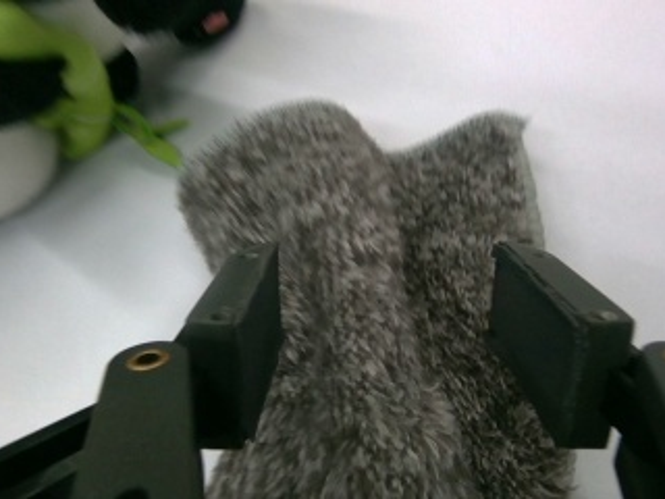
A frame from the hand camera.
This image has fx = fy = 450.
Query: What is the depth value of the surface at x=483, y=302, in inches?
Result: 4.6
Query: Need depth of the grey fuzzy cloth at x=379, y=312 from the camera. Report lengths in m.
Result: 0.107
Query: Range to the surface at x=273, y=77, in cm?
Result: 22.2
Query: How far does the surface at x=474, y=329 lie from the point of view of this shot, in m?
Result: 0.115
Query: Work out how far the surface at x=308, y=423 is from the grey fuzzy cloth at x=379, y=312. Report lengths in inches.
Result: 1.2
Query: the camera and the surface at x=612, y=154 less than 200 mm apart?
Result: Yes.
